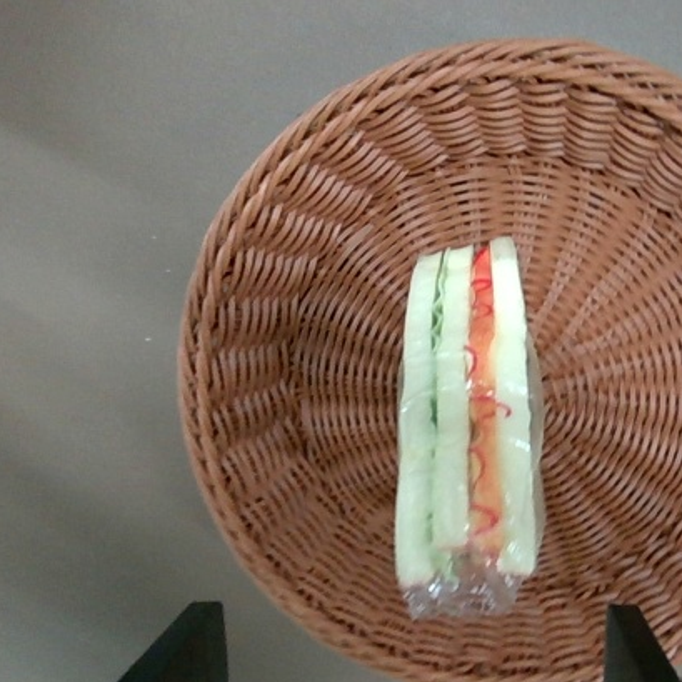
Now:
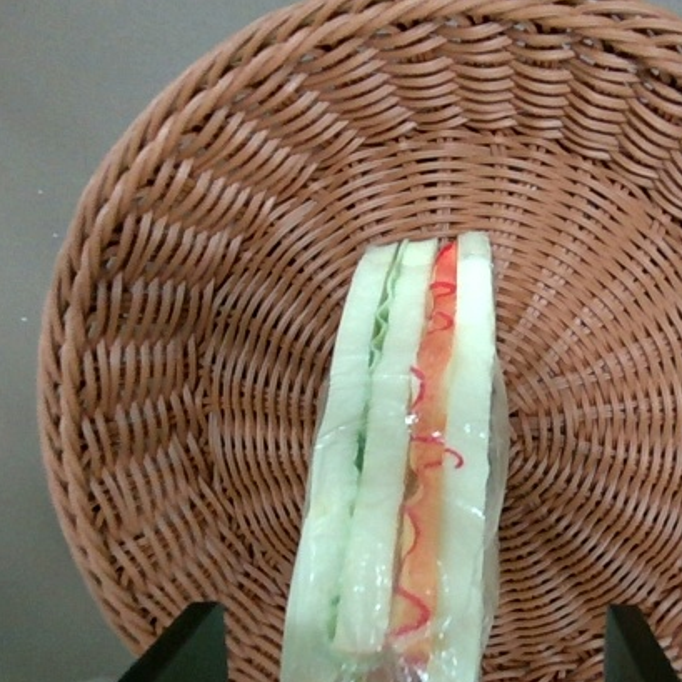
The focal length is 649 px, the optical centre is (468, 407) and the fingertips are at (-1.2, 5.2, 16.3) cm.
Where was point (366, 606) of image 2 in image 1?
[453, 515]
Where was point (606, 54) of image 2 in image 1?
[592, 93]
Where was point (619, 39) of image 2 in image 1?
[601, 83]
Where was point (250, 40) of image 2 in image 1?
[323, 111]
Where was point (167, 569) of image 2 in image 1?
[282, 524]
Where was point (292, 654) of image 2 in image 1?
[404, 554]
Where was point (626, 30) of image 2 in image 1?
[606, 76]
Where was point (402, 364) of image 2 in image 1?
[458, 344]
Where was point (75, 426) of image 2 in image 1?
[209, 415]
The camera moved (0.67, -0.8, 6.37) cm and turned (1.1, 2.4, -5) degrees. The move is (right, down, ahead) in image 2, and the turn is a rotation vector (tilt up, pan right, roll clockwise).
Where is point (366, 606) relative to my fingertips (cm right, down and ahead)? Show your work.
Same point in image 1: (453, 515)
Lens distortion: small
Corrected for the turn = (453, 515) rotated by (-1.1, -2.4, 5) degrees = (416, 525)
Disparity in y = 525 - 606 = -81 px
Pixels from centre = 525 - 407 = 118 px
Depth = (focal length * move down - pixels from centre * move ahead) / disparity = (649 * (-0.8) - 118 * 6.37) / (-81) = (-519.2 - 751.66) / (-81) = -1270.86 / (-81) = 15.7 cm
Right of the camera = (x - centre x) * depth / focal length = (366 - 468) * 15.7 / 649 = -2.5 cm
Down from the camera = (y - centre y) * depth / focal length = (606 - 407) * 15.7 / 649 = 4.8 cm
From the fingertips = (right, down, depth) - fingertips = (-2.5, 4.8, 15.7) - (-1.2, 5.2, 16.3) = (-1.3, -0.4, -0.6) cm
Would the fingertips close on that exact spot? yes
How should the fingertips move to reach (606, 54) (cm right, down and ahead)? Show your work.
Same point in image 1: (592, 93)
Lens distortion: small
Corrected for the turn = (592, 93) rotated by (-1.1, -2.4, 5) degrees = (589, 121)
Disparity in y = 121 - 54 = 67 px
Pixels from centre = 121 - 407 = -286 px
Depth = (focal length * move down - pixels from centre * move ahead) / disparity = (649 * (-0.8) - (-286) * 6.37) / 67 = (-519.2 - (-1821.82)) / 67 = 1302.62 / 67 = 19.4 cm
Right of the camera ≈ 4.2 cm
Down from the camera ≈ -10.7 cm
From the fingertips = (right, down, depth) - fingertips = (4.2, -10.7, 19.4) - (-1.2, 5.2, 16.3) = (5.4, -15.9, 3.1) cm
Would the fingertips close on that exact spot? no
